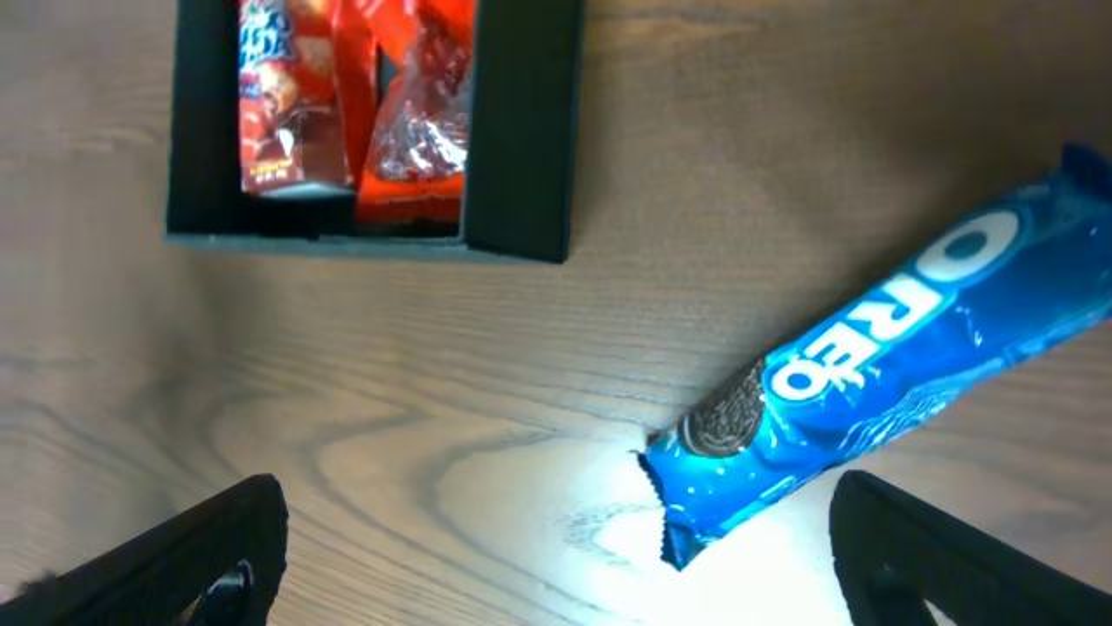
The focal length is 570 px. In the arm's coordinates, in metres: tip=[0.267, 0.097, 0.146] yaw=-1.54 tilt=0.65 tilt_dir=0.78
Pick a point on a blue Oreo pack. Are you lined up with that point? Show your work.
Blue Oreo pack: pixel (1001, 289)
Where the gripper would land if it went straight down: (706, 420)
Error right in the image ≈ 0.084 m
Error up in the image ≈ 0.044 m
Image right, in the arm's axes = (cos(yaw), sin(yaw)) = (cos(-1.54), sin(-1.54)) = (0.031, -1.000)
Image up, in the arm's axes = (-sin(yaw), cos(yaw)) = (1.000, 0.031)
Move = error right × image right + error up × image up = 0.084 × (0.031, -1.000) + 0.044 × (1.000, 0.031) = (0.047, -0.083) m
New position = tip + move = (0.267, 0.097) + (0.047, -0.083) = (0.314, 0.014) m
Distance to move = √(0.047² + (-0.083)²) = 0.095 m
Lined up (within 0.02 m)? 0.095 ≥ 0.02, so no
